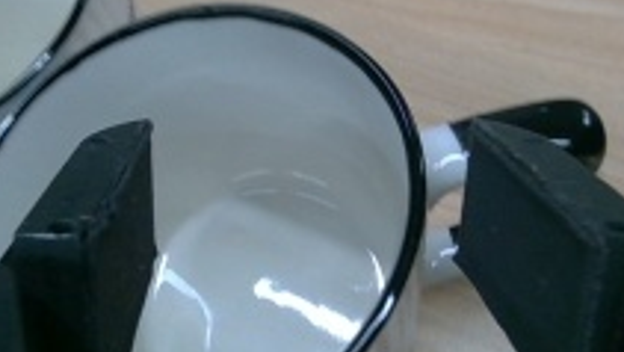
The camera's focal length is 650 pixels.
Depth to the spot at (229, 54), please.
13.7 cm.
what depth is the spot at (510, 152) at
9.0 cm.
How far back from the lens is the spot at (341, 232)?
19.8 cm.
